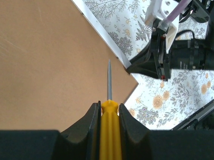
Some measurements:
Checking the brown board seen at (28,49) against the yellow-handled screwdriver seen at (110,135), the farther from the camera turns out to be the brown board.
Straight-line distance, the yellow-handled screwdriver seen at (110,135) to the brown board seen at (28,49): 26 centimeters.
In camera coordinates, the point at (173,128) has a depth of 52 centimeters.
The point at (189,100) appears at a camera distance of 56 centimeters.
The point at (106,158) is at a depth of 9 centimeters.
